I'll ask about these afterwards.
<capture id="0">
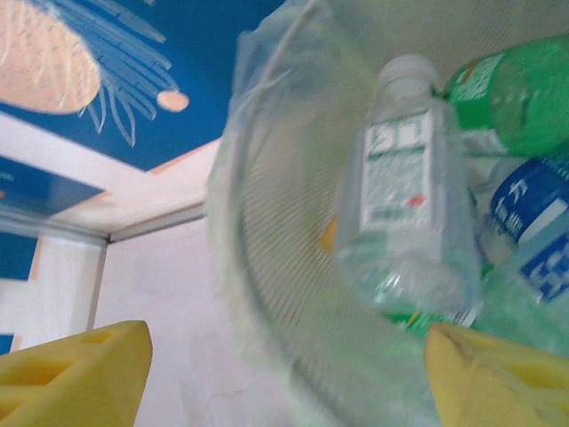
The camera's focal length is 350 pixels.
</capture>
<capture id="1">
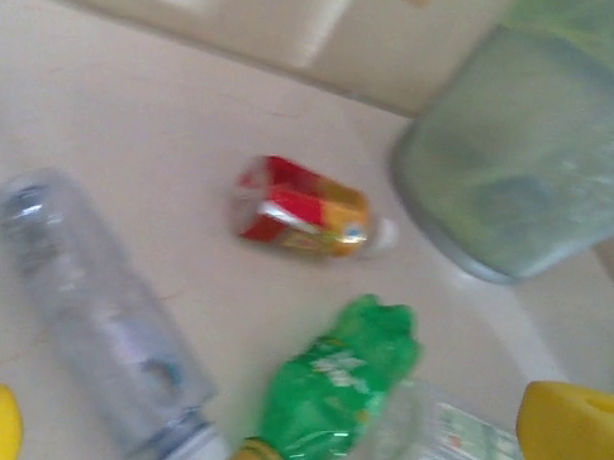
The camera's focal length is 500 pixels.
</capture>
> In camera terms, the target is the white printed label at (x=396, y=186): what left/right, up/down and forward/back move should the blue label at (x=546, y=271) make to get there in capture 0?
Left 2.0 in / up 1.3 in / forward 0.7 in
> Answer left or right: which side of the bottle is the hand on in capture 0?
Left
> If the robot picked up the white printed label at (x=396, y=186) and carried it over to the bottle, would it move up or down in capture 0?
Up
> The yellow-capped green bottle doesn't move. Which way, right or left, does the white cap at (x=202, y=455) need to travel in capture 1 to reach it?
Right
